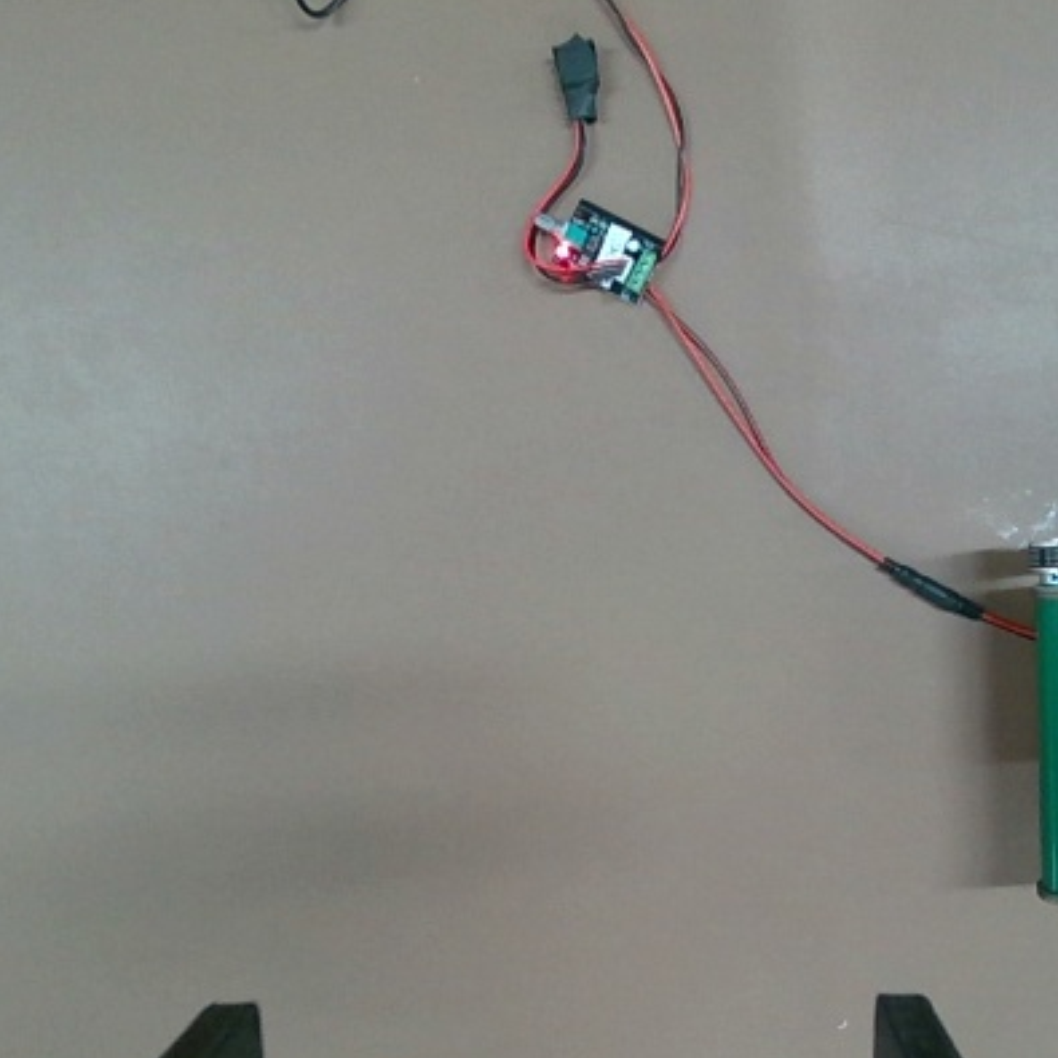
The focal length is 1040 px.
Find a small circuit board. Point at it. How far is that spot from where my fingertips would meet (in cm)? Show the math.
Where the fingertips would meet: pixel (575, 1022), depth ≈ 16.4 cm
Small circuit board: pixel (598, 237), depth ≈ 52.6 cm
Forward = object depth - fingertip depth = 52.6 - 16.4 = 36.2 cm
Right of the fingertips ≈ -1.1 cm
Down from the fingertips ≈ -26.2 cm
Straight-line distance = √(forward² + right² + down²) = √(36.2² + (-1.1)² + (-26.2)²) = 44.7 cm
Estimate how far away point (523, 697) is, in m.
0.574
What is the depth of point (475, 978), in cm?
60.1
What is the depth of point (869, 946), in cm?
58.9
